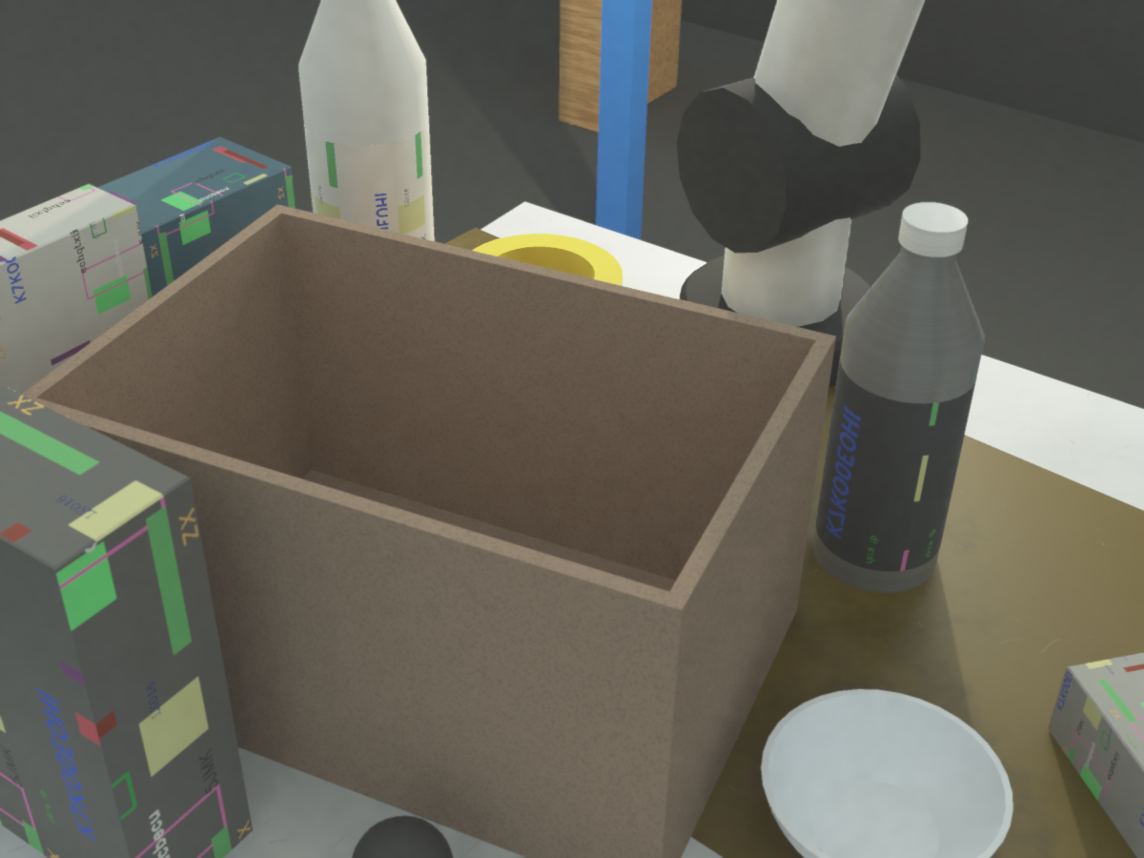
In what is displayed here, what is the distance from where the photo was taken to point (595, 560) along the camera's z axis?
78.2 cm

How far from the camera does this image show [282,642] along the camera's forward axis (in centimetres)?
61.6

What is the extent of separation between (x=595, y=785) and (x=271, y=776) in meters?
0.17

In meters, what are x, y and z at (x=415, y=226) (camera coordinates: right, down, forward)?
(-0.098, -0.127, 0.905)

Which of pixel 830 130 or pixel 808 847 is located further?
pixel 830 130

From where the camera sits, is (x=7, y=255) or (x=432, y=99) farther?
(x=432, y=99)

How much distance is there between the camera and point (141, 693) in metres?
0.54

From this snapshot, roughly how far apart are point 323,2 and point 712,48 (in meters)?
2.65

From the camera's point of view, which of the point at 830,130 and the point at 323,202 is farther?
the point at 323,202

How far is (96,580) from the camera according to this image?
0.50 meters

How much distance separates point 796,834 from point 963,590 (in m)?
0.23

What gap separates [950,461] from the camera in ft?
2.39

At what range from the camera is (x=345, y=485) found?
0.83 metres

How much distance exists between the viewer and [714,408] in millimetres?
698

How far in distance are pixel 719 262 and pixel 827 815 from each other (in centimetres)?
44.6

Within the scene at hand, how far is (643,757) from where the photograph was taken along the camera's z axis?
559 millimetres

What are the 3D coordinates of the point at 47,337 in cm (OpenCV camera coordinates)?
(-25.6, -4.4, 70.5)
